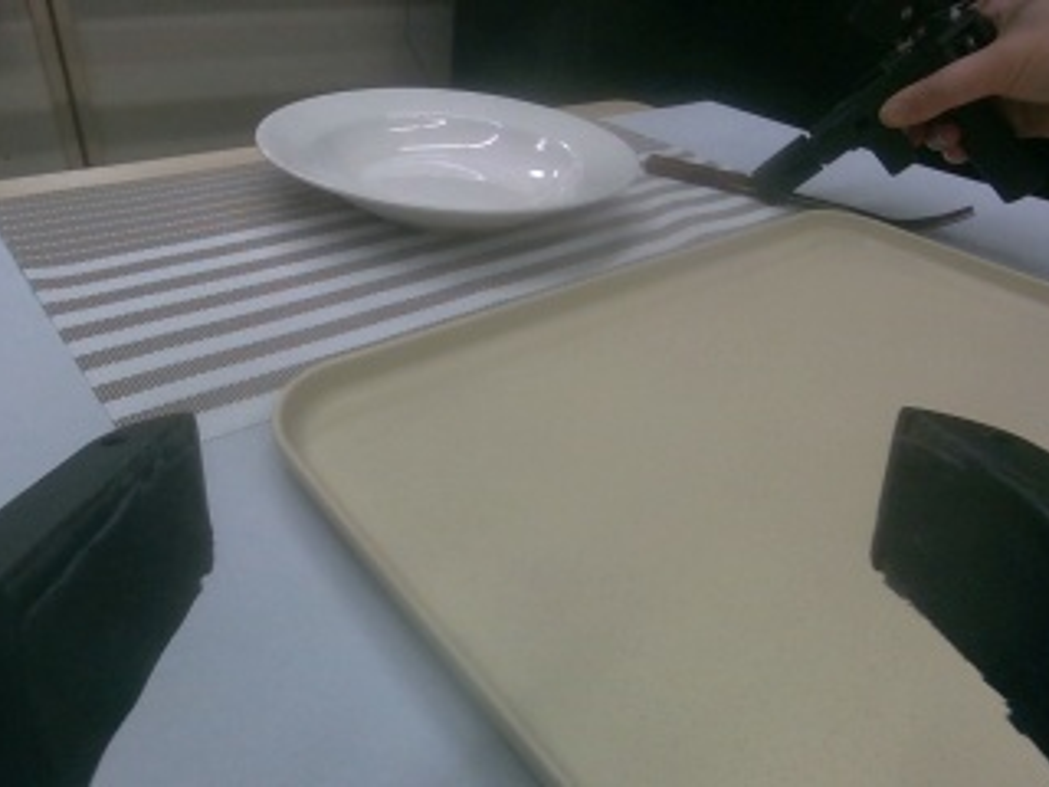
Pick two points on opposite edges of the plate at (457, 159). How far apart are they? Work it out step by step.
Real size: about 19.9 cm
Opposite edges: (270, 159), (634, 159)
Size in pixels = 634 - 270 = 364 px
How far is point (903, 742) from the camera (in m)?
0.162
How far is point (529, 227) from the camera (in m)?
0.392
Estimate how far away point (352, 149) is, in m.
0.428
